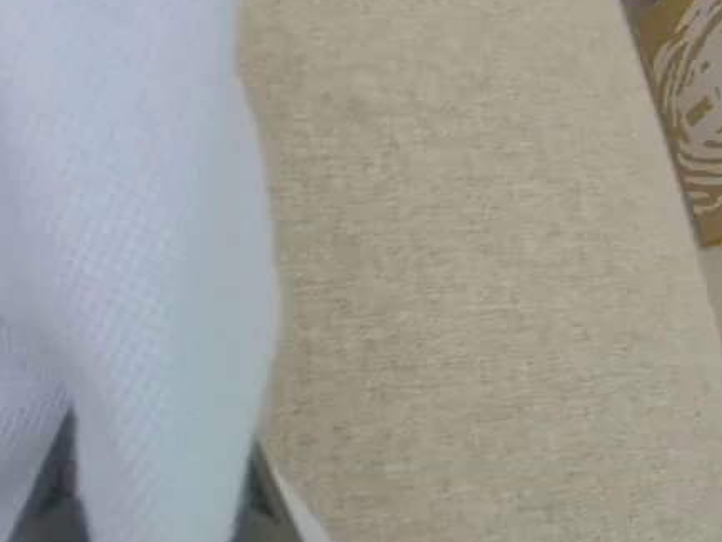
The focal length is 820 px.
Operator: i need the depth for the surface at (396, 384)
Robot: It's roughly 21.3 cm from the lens.
Operator: Find the distance between the surface at (669, 526) and the camera.
Robot: The depth is 23.9 cm.
Operator: what is distance of the surface at (564, 281) to the camera
Robot: I'd say 24.7 cm.
Operator: How far away from the viewer does the surface at (442, 162) sit?
Robot: Somewhere near 24.1 cm.
Operator: How far does the camera sit from the surface at (289, 169)?
Robot: 21.7 cm from the camera.
Operator: what depth is the surface at (631, 311) at
Robot: 25.5 cm or so.
Operator: Camera-to-surface at (337, 339) range?
Robot: I'd estimate 20.9 cm.
